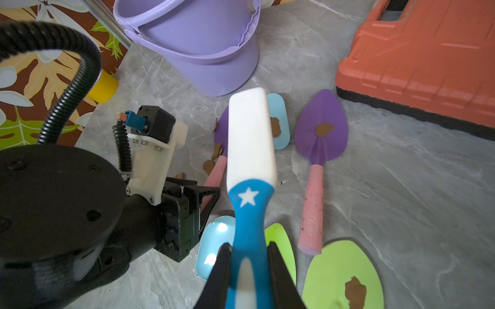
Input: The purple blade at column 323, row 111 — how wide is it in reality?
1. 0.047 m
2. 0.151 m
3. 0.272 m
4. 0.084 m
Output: 4. 0.084 m
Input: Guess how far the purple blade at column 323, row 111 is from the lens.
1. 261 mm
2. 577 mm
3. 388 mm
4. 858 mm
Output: 1. 261 mm
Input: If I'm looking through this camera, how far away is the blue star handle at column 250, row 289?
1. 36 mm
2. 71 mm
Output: 2. 71 mm
